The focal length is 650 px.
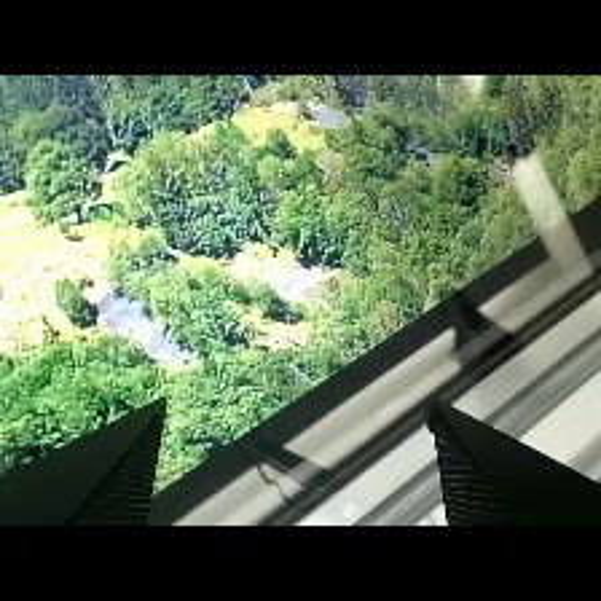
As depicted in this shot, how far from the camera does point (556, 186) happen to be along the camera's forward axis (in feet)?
1.559

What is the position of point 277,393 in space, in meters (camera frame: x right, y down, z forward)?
(-0.002, 0.051, 0.403)

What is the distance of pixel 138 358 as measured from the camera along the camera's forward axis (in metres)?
0.379

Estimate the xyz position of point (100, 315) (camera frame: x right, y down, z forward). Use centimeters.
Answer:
(-10.4, 0.2, 37.4)

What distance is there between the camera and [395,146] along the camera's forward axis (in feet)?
1.434

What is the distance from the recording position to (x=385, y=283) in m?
0.429

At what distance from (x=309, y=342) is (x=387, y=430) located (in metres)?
0.079

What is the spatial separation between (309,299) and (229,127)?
4.68 inches

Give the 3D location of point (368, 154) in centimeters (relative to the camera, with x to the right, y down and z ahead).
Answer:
(5.9, -10.5, 43.3)

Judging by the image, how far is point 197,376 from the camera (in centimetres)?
38.9

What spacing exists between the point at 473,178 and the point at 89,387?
29.4cm

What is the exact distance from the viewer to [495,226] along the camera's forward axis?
0.457m

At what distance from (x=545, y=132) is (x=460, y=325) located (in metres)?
0.161

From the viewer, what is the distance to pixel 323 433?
1.347ft

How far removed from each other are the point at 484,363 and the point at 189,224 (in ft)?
0.734

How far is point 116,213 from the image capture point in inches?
14.95

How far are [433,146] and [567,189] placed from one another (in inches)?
4.51

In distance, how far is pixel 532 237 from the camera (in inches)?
18.37
